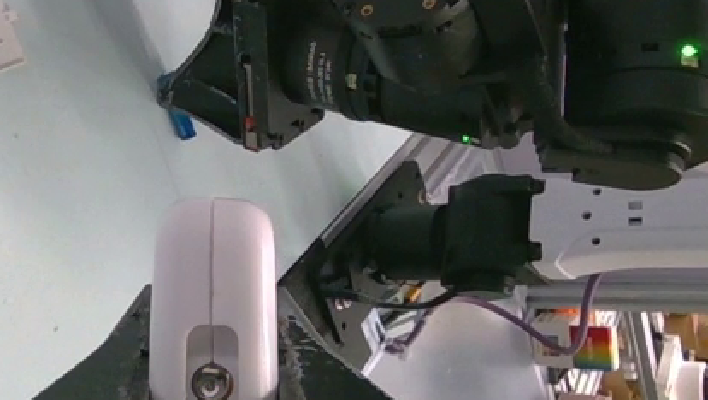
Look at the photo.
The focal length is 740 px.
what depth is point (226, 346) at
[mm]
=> 92
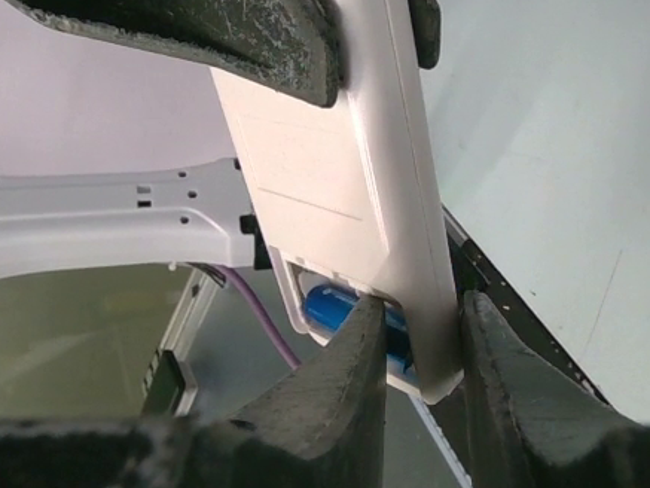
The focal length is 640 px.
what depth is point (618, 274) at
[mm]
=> 364
